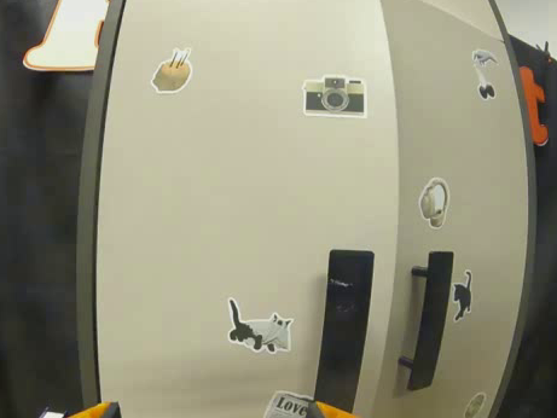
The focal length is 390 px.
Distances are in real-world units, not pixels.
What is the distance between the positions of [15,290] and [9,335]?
10.3 centimetres

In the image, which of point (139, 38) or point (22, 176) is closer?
point (139, 38)

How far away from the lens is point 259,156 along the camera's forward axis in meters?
0.299

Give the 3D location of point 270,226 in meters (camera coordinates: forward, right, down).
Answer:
(0.293, -0.006, 0.015)

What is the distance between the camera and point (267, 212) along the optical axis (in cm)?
29.5

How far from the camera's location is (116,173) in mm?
302

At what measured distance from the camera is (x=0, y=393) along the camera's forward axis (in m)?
0.528

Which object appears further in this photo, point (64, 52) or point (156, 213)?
point (64, 52)

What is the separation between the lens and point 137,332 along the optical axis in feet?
0.945

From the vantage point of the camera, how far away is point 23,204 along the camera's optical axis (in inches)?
23.19

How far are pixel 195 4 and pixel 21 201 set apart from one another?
1.693 feet

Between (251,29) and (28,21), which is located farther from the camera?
(28,21)

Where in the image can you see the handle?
(344, 325)

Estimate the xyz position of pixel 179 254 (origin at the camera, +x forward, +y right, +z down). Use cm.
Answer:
(29.4, -7.8, 4.0)

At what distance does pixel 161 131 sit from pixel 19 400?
691 mm

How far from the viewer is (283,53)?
0.306 m

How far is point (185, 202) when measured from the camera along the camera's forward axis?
298 mm

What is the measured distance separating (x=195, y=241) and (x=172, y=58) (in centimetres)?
18.4
